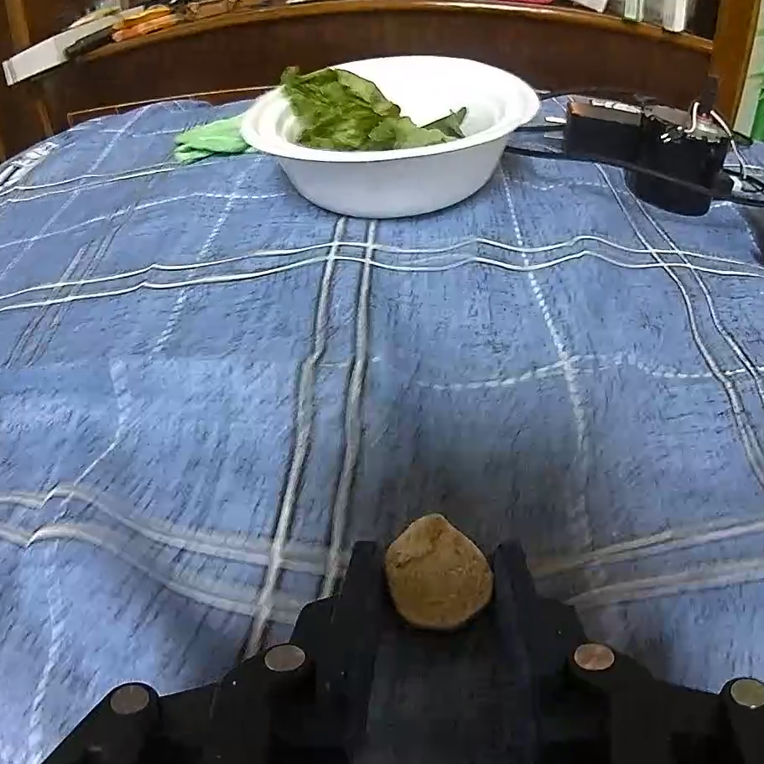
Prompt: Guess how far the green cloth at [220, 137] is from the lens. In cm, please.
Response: Seen from the camera, the green cloth at [220, 137] lies at a depth of 30.8 cm.

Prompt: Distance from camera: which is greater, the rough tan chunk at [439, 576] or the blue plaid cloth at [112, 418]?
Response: Seen from the camera, of the rough tan chunk at [439, 576] and the blue plaid cloth at [112, 418] the further one is the blue plaid cloth.

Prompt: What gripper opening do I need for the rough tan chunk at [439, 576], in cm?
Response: A gripper closing on the rough tan chunk at [439, 576] needs an opening of about 2.5 cm.

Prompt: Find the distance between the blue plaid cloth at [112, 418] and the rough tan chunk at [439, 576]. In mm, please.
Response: The straight-line distance between the blue plaid cloth at [112, 418] and the rough tan chunk at [439, 576] is 127 mm.

